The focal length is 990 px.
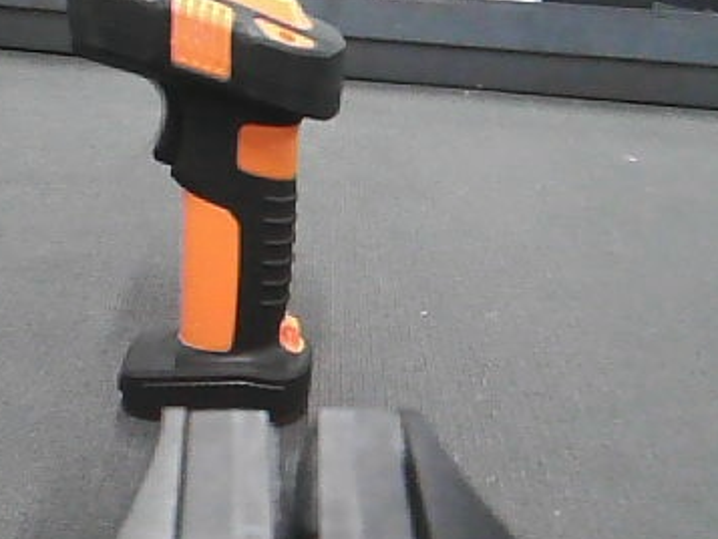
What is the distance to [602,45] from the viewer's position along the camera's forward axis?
36.81 inches

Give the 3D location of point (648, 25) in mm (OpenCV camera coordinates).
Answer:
(265, -225, 927)

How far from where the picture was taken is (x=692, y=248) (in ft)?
2.081

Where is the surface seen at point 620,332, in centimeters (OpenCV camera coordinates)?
(13.3, 3.2, 52.2)

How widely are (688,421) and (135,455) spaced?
239 millimetres

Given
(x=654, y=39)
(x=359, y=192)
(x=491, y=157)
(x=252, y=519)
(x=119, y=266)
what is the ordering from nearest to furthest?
(x=252, y=519) < (x=119, y=266) < (x=359, y=192) < (x=491, y=157) < (x=654, y=39)

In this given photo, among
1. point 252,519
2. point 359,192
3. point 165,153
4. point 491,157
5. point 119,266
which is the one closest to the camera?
point 252,519

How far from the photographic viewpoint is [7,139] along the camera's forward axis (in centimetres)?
70.6

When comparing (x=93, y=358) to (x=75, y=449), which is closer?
(x=75, y=449)

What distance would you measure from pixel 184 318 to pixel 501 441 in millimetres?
141

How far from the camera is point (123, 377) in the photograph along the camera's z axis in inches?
16.02

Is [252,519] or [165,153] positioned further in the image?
[165,153]

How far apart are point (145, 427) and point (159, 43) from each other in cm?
16.0

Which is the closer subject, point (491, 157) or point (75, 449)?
point (75, 449)

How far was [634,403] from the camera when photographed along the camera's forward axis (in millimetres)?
462

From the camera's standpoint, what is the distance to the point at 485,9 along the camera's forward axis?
0.920m

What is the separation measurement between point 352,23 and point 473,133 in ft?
0.615

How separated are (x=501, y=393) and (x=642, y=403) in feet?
0.206

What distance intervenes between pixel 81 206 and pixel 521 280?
272 mm

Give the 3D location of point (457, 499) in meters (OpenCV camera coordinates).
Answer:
(0.009, 0.022, 0.098)

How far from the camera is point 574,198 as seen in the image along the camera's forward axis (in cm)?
69.9

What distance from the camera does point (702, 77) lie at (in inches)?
37.37

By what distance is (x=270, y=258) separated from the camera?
39.4cm
